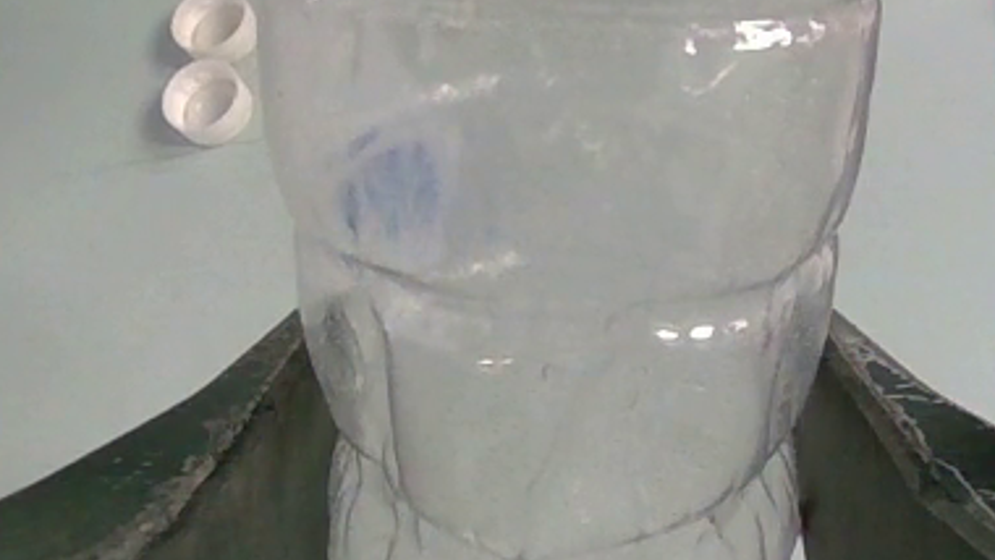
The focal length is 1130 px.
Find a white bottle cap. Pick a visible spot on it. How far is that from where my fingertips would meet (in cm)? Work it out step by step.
Where the fingertips would meet: pixel (578, 325), depth ≈ 14.9 cm
White bottle cap: pixel (208, 103), depth ≈ 42.9 cm
Ahead = object depth - fingertip depth = 42.9 - 14.9 = 28.0 cm
Right of the fingertips ≈ -14.6 cm
Down from the fingertips ≈ -5.1 cm
Straight-line distance = √(ahead² + right² + down²) = √(28.0² + (-14.6)² + (-5.1)²) = 32.0 cm
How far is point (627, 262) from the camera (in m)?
0.10
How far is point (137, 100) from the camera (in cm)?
44.2
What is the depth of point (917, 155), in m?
0.38
